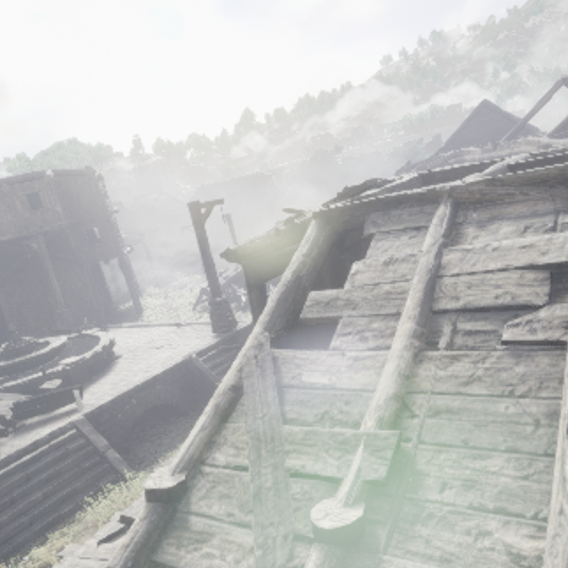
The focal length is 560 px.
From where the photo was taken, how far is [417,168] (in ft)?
132

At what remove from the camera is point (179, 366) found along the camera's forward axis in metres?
17.8

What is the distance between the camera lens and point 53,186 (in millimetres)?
32205

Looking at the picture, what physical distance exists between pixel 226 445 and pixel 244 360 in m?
1.39

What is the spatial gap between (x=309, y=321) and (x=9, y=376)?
14.4 m

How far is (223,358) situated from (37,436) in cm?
636

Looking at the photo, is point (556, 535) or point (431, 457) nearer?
point (556, 535)

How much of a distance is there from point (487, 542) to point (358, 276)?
4.42 metres

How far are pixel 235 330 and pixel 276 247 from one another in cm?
932

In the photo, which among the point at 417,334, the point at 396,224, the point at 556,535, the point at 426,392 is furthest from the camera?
the point at 396,224

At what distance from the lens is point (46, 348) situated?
19.4m

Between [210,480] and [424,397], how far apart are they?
9.10ft

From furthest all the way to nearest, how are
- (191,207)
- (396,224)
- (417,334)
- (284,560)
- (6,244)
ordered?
(6,244) > (191,207) > (396,224) > (417,334) > (284,560)

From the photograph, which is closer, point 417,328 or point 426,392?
point 426,392

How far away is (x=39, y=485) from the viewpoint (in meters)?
13.3

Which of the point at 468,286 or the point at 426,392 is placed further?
the point at 468,286

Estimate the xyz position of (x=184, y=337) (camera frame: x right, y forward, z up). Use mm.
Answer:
(-3726, 21230, -2050)

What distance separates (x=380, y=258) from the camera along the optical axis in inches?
334

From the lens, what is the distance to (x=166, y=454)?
15.2 metres

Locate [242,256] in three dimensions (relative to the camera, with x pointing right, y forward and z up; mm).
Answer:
(-849, 11713, 549)

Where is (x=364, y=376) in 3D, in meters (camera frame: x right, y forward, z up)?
(0.99, 6.91, -1.15)

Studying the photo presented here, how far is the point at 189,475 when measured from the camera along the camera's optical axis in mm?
7069

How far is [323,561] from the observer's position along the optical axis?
5.19m
